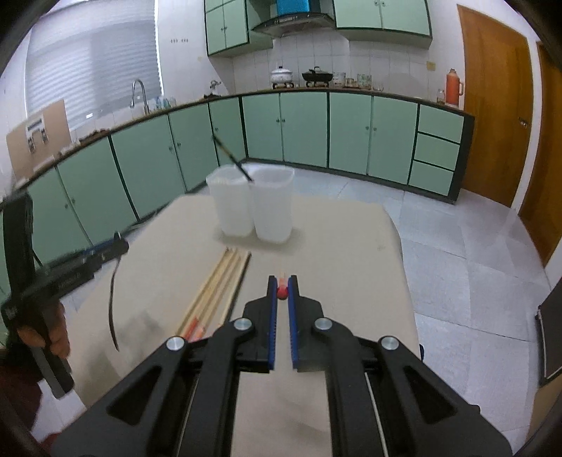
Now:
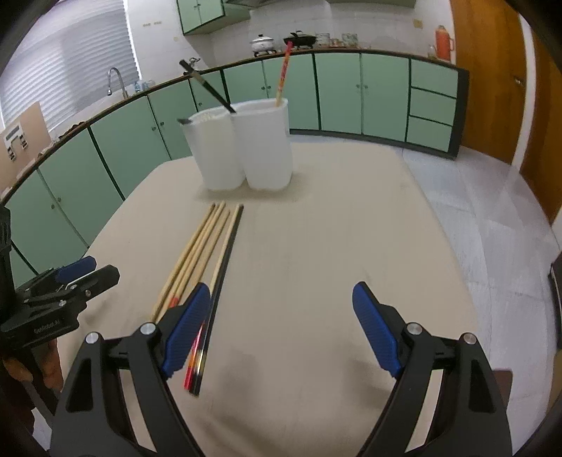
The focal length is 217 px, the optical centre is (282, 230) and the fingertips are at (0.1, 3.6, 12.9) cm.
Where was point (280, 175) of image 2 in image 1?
[282, 231]
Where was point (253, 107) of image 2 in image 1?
[266, 177]
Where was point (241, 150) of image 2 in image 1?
[253, 210]
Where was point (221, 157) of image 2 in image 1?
[236, 212]
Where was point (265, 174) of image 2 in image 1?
[270, 230]
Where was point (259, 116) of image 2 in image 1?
[269, 189]
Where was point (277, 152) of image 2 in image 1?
[281, 215]
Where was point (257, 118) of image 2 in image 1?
[268, 191]
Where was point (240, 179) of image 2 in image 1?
[250, 228]
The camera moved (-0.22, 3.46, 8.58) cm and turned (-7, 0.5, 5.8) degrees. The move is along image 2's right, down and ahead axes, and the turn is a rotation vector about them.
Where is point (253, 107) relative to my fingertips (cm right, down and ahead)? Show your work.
Match in image 1: (266, 177)
Lens distortion: too large to triangulate
Estimated depth ≈ 27.7 cm
Right of the camera ≈ -4.1 cm
Down from the camera ≈ -17.9 cm
Offset = (right, down, depth) - fingertips = (-4.1, -17.9, 27.7) - (0.1, 3.6, 12.9) = (-4.2, -21.5, 14.8) cm
Between the fingers? no
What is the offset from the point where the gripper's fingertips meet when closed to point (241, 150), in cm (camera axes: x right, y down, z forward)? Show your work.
Match in image 1: (253, 210)
Lens distortion: too large to triangulate
Estimated depth ≈ 27.5 cm
Right of the camera ≈ -5.5 cm
Down from the camera ≈ -10.8 cm
Offset = (right, down, depth) - fingertips = (-5.5, -10.8, 27.5) - (0.1, 3.6, 12.9) = (-5.6, -14.4, 14.6) cm
Between the fingers? no
